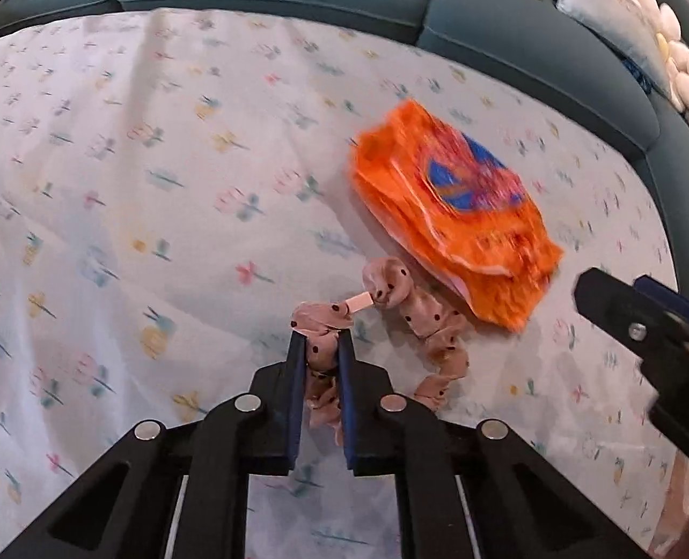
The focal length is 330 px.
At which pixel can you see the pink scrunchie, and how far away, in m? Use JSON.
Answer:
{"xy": [404, 312], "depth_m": 0.141}

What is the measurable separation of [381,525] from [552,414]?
0.345ft

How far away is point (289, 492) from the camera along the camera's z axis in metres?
0.114

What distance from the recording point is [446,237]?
136 millimetres

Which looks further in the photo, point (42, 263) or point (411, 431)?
point (42, 263)

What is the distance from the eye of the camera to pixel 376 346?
0.461ft

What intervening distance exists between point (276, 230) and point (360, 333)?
2.39 inches

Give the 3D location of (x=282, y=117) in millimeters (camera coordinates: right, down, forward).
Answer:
(-35, -94, 173)

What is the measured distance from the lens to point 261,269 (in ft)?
0.466

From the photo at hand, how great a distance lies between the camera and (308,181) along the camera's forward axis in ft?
0.528

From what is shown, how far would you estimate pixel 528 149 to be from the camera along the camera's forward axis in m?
0.206

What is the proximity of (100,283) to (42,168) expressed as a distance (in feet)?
0.337

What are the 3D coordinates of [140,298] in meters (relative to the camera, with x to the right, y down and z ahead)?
(-0.089, 0.010, 0.126)

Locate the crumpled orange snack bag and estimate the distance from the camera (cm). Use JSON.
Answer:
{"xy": [454, 222], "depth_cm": 14.3}

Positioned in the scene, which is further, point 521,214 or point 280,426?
point 521,214

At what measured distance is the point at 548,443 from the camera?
0.138 m

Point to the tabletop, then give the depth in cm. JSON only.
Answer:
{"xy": [104, 173], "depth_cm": 13.9}

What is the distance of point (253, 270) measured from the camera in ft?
0.463

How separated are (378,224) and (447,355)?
0.070 metres

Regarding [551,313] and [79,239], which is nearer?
[79,239]
